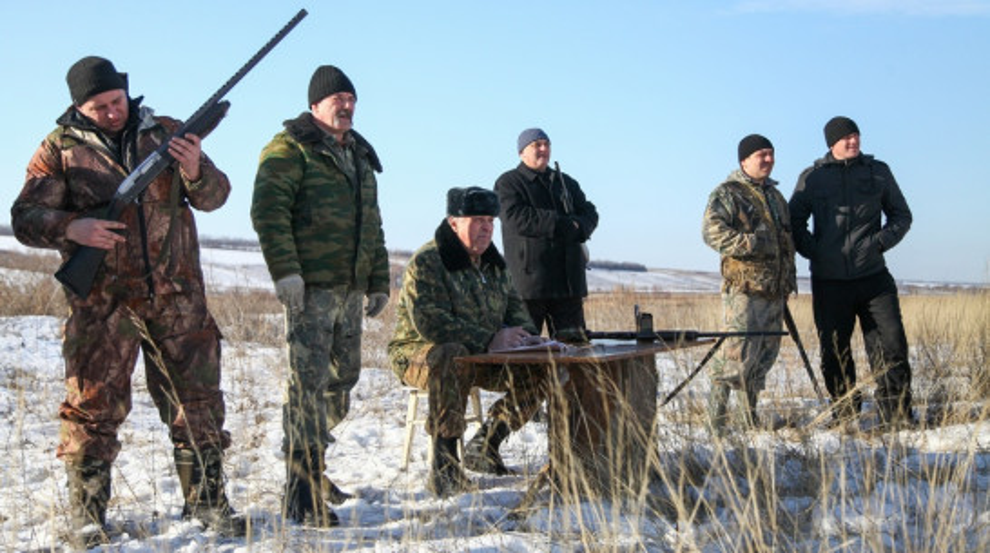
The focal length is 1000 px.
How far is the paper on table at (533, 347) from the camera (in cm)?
478.9
